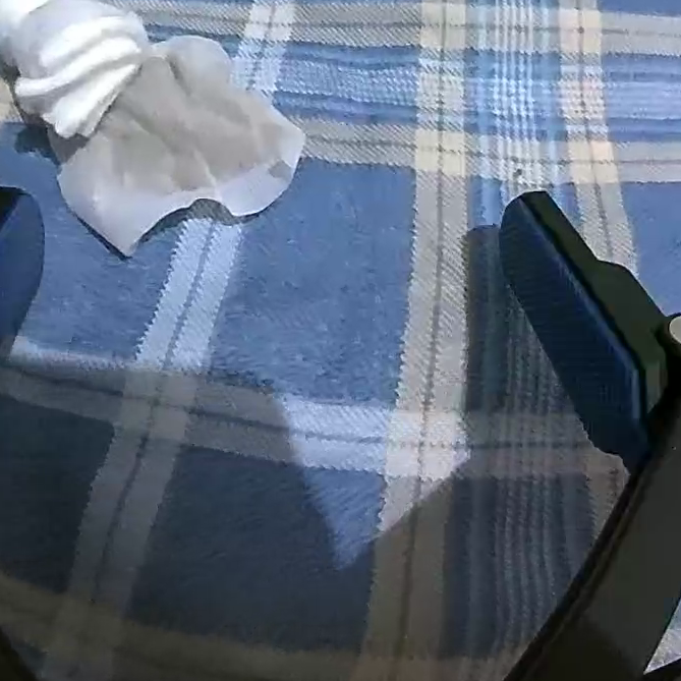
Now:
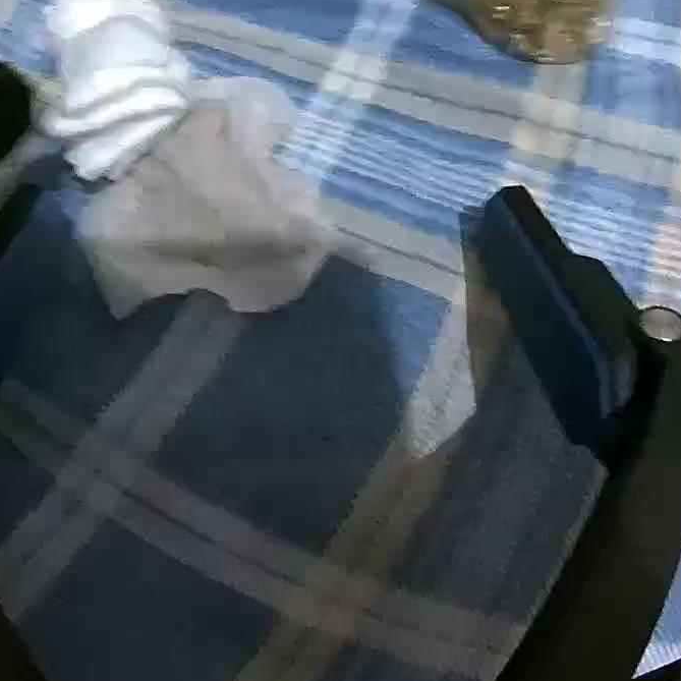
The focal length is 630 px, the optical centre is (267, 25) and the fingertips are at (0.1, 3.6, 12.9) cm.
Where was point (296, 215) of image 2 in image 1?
[267, 123]
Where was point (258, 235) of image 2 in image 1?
[236, 147]
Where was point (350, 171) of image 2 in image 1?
[292, 92]
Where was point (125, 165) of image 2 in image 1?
[97, 118]
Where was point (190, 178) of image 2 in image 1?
[161, 116]
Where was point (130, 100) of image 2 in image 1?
[99, 50]
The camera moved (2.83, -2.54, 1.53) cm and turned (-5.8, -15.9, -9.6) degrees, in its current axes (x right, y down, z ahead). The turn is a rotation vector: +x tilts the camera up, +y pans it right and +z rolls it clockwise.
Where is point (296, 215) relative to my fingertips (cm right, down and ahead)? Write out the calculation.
Same point in image 1: (267, 123)
Lens distortion: small
With the camera's turn undone = (267, 123) rotated by (5.8, 15.9, 9.6) degrees = (433, 74)
Parallax in y = 74 - 215 = -141 px
Pixels from centre = 74 - 25 = 49 px
Depth = (focal length * move down - pixels from centre * move ahead) / parallax = (630 * (-2.54) - 49 * 1.53) / (-141) = (-1600.2 - 74.97) / (-141) = -1675.17 / (-141) = 11.9 cm
Right of the camera = (x - centre x) * depth / focal length = (296 - 267) * 11.9 / 630 = 0.5 cm
Down from the camera = (y - centre y) * depth / focal length = (215 - 25) * 11.9 / 630 = 3.6 cm
Offset = (right, down, depth) - fingertips = (0.5, 3.6, 11.9) - (0.1, 3.6, 12.9) = (0.4, 0.0, -1.0) cm
If I closed now, would that point be between the fingertips? yes
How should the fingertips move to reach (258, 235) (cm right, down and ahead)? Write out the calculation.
Same point in image 1: (236, 147)
Lens distortion: small
With the camera's turn undone = (236, 147) rotated by (5.8, 15.9, 9.6) degrees = (397, 92)
Parallax in y = 92 - 235 = -143 px
Pixels from centre = 92 - 25 = 67 px
Depth = (focal length * move down - pixels from centre * move ahead) / parallax = (630 * (-2.54) - 67 * 1.53) / (-143) = (-1600.2 - 102.51) / (-143) = -1702.71 / (-143) = 11.9 cm
Right of the camera = (x - centre x) * depth / focal length = (258 - 267) * 11.9 / 630 = -0.2 cm
Down from the camera = (y - centre y) * depth / focal length = (235 - 25) * 11.9 / 630 = 4.0 cm
Offset = (right, down, depth) - fingertips = (-0.2, 4.0, 11.9) - (0.1, 3.6, 12.9) = (-0.3, 0.4, -1.0) cm
If I closed now, would that point be between the fingertips? yes
